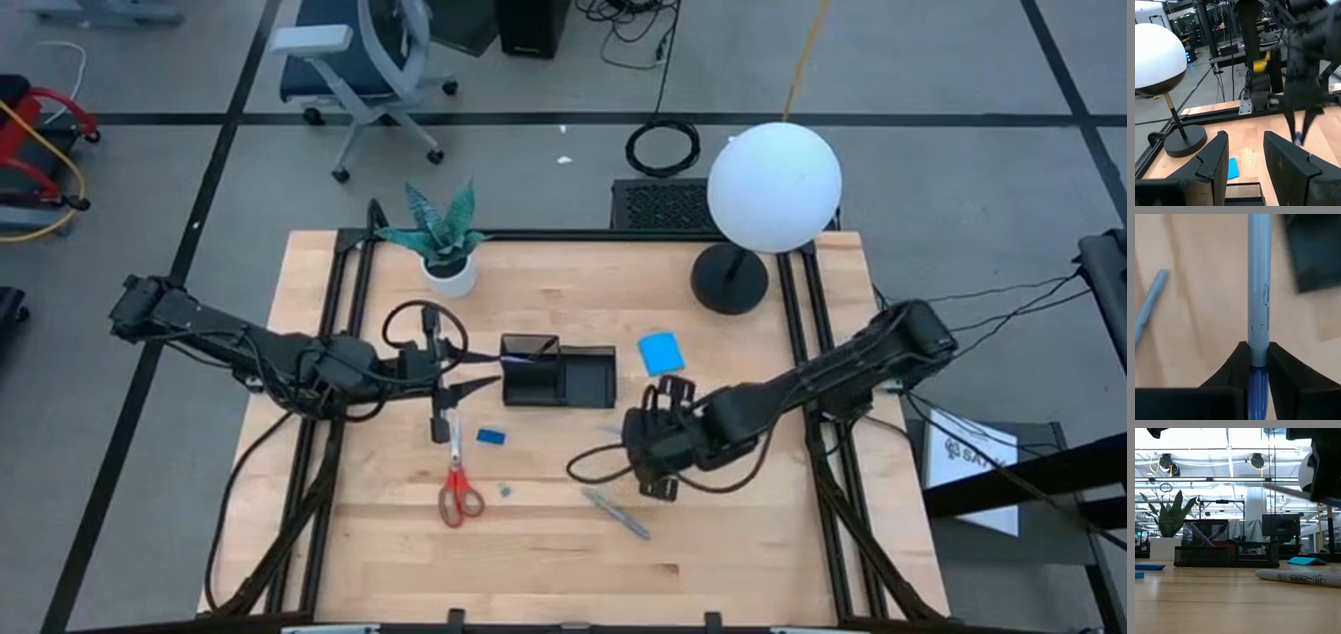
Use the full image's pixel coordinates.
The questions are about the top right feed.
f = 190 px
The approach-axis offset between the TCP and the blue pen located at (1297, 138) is 8.8in.
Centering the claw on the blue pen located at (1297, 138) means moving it 4.9in to the right and 5.1in down.
